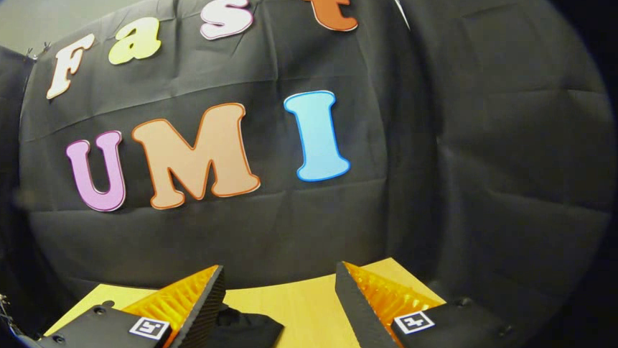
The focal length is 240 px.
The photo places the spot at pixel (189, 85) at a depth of 59.8 cm.
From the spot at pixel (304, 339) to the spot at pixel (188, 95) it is 80.0 cm.
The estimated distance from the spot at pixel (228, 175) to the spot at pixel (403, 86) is 68.5 cm.
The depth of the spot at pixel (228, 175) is 64.1 cm.
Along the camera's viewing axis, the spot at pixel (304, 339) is 41.4 cm out.
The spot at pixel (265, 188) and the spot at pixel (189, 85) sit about 42.5 cm from each other.
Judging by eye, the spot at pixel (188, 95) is 60.0 cm from the camera.
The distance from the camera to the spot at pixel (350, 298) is 11.3 cm.
